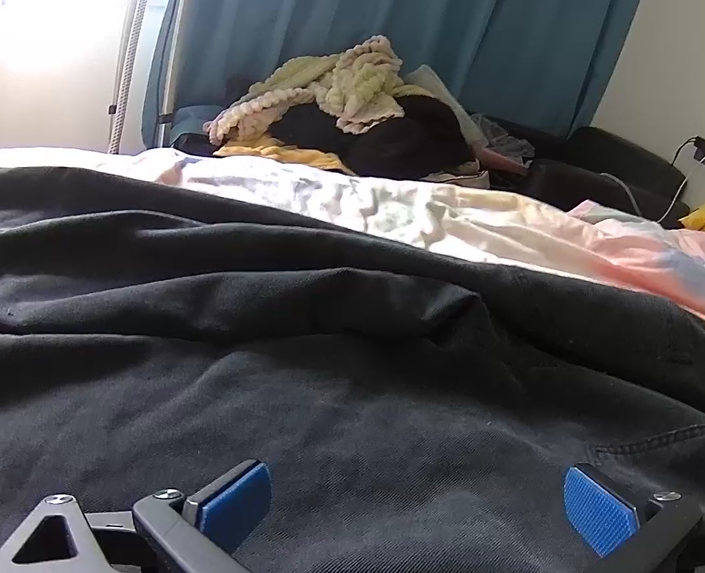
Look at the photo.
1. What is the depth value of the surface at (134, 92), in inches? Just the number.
50.1
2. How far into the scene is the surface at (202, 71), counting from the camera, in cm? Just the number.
143.1
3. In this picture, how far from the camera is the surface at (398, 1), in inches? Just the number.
58.5
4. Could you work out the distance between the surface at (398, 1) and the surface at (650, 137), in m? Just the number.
1.068
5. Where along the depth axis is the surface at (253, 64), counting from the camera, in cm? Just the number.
148.5
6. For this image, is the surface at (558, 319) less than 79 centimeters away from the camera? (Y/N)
Y.
